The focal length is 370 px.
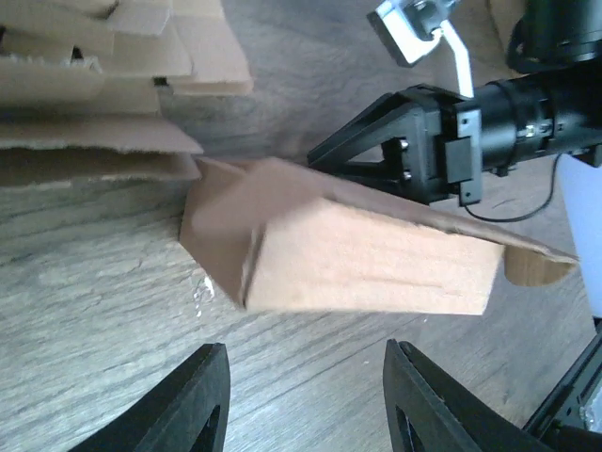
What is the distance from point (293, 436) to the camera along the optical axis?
243 millimetres

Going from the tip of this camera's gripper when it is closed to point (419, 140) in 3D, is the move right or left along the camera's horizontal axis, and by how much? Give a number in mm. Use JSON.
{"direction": "right", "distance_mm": 69}

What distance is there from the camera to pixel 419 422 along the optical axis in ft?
0.24

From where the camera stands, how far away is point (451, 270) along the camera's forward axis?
0.658 feet

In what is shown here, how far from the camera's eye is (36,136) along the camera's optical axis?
13.7 cm

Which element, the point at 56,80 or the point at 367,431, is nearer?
the point at 56,80

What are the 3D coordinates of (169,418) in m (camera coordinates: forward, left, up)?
(0.061, 0.022, -0.031)

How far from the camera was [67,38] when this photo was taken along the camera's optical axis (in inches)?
6.67

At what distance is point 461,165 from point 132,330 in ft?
0.68

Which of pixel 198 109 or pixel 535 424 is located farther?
pixel 535 424

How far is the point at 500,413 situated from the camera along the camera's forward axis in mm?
394

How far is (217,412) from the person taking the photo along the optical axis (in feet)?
0.29

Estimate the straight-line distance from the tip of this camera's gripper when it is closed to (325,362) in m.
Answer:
0.18

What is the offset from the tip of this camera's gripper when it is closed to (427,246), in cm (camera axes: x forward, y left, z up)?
(8.7, -6.0, 2.6)

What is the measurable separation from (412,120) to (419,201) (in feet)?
0.17

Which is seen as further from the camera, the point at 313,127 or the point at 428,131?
the point at 313,127

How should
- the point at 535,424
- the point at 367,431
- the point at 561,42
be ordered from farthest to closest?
the point at 535,424
the point at 367,431
the point at 561,42

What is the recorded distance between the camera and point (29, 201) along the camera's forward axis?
0.582 ft

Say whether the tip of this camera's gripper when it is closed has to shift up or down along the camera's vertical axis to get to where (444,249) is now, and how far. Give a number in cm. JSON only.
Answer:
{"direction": "up", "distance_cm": 2.4}

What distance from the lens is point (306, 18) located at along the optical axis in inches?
12.15

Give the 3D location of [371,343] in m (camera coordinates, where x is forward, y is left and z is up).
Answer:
(0.297, -0.053, -0.092)

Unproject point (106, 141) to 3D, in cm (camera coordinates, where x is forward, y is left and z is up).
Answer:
(15.3, 8.3, 3.7)

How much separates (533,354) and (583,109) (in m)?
0.35

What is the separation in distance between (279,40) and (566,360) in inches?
21.93

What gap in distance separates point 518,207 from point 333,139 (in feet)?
1.15

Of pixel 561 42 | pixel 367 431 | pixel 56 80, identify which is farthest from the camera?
pixel 367 431

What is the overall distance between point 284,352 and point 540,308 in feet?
1.33
